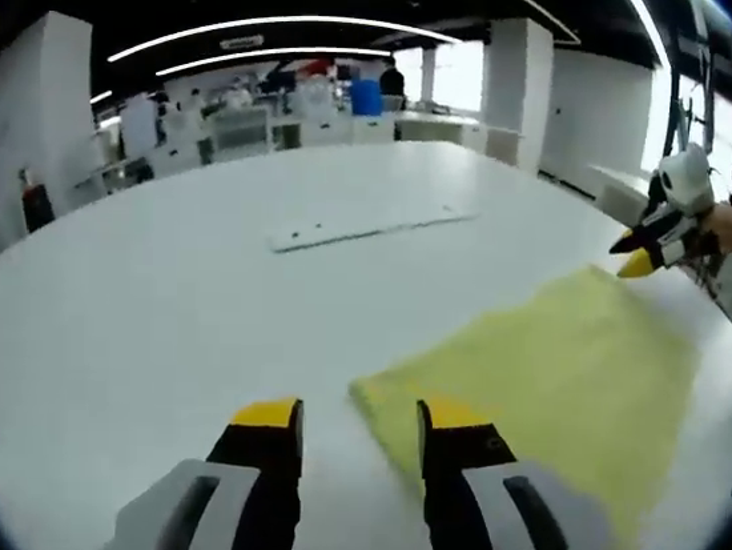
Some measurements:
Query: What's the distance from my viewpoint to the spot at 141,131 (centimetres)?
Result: 136.7
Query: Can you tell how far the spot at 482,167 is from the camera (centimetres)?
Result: 69.2
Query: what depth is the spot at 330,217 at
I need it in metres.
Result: 0.382
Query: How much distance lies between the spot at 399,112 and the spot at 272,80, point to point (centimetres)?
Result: 359.6
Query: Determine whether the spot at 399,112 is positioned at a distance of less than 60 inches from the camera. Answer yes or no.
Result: No
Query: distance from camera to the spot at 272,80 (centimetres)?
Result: 462.4
